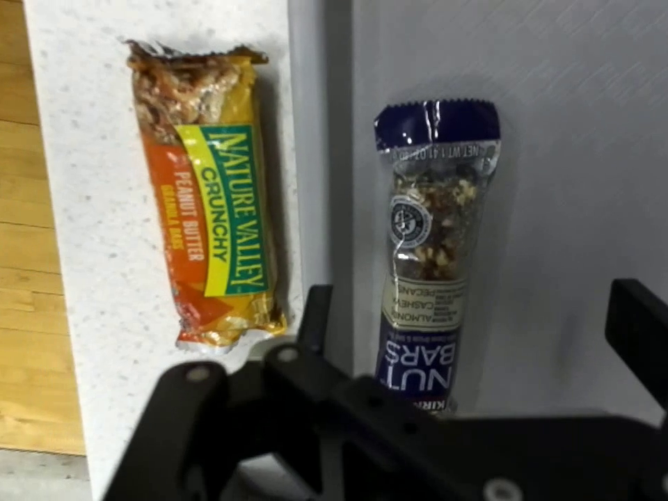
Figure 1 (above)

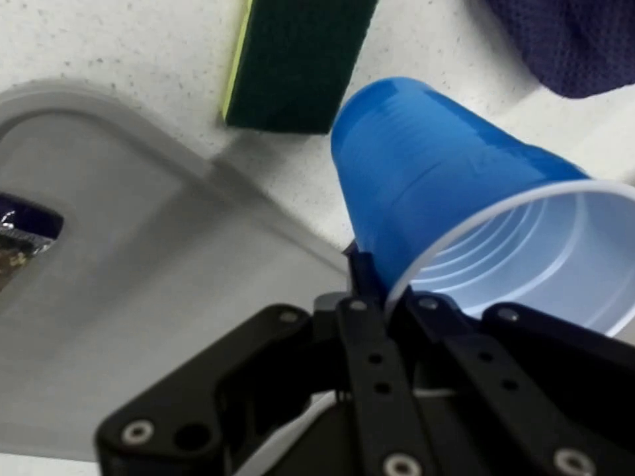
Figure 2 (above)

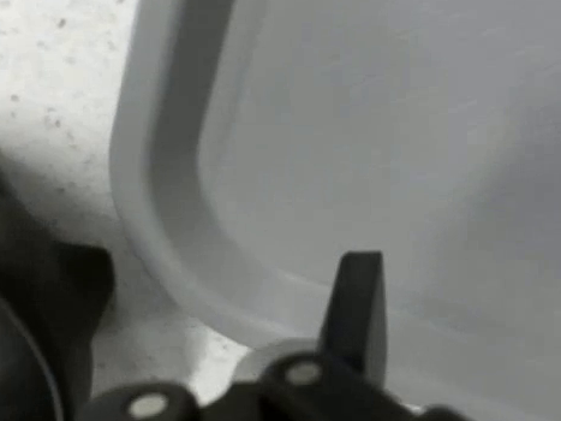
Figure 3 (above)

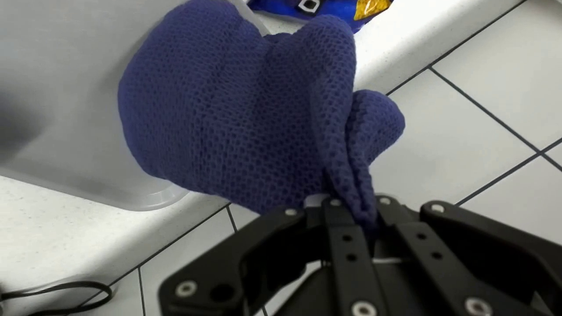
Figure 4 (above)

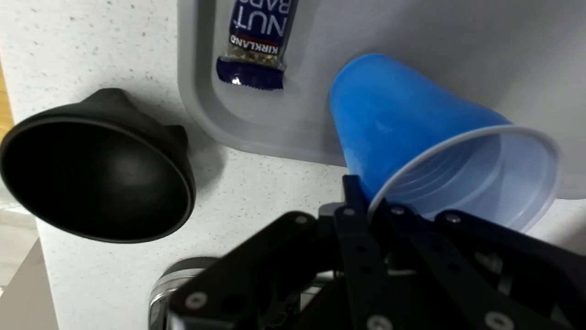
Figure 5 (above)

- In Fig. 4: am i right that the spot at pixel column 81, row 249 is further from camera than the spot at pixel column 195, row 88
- Yep
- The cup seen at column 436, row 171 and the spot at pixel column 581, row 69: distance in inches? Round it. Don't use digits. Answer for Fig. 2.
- Nine inches
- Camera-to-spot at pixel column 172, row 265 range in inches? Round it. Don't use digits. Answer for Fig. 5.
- Sixteen inches
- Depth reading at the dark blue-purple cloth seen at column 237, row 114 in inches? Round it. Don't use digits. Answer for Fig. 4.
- Seven inches
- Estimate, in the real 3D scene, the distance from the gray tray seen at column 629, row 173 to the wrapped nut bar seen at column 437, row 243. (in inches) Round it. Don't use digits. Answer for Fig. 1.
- Three inches
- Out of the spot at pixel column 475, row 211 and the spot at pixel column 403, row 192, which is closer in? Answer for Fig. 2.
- The spot at pixel column 475, row 211
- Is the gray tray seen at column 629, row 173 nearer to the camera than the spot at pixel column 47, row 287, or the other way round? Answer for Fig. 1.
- The gray tray seen at column 629, row 173
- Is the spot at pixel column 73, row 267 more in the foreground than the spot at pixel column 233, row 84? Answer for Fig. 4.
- Nope
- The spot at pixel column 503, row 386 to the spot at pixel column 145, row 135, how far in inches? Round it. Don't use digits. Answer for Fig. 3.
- Five inches
